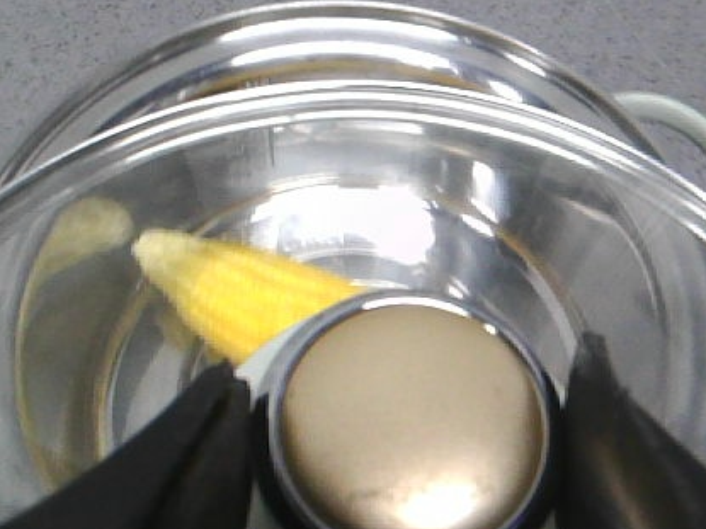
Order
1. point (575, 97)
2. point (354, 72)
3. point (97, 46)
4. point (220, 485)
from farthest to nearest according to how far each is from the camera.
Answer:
point (97, 46)
point (354, 72)
point (575, 97)
point (220, 485)

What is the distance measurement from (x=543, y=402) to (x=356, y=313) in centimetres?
2.9

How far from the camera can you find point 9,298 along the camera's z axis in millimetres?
265

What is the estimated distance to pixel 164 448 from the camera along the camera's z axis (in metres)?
0.093

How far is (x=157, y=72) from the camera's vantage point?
309 millimetres

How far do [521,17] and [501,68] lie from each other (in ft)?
0.732

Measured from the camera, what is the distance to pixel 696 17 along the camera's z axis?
52.0 centimetres

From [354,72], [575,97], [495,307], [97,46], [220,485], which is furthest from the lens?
[97,46]

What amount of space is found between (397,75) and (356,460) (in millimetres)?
242

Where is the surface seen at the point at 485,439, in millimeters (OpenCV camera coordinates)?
(17, 22, 106)

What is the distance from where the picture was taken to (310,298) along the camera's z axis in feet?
0.997

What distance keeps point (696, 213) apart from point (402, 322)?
0.412ft

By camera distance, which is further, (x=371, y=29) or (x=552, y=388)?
(x=371, y=29)

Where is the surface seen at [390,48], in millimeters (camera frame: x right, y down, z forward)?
(15, -84, 322)

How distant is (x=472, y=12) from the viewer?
52.0 cm

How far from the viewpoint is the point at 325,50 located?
0.323 meters

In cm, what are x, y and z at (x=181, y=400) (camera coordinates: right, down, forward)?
(-2.1, 1.6, 10.4)

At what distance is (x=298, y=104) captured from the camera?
0.710 ft

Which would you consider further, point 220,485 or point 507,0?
point 507,0

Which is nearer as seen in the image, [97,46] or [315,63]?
[315,63]

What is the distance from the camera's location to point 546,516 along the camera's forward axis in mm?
105

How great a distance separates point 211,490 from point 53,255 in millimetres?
204

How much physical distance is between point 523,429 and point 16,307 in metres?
0.203
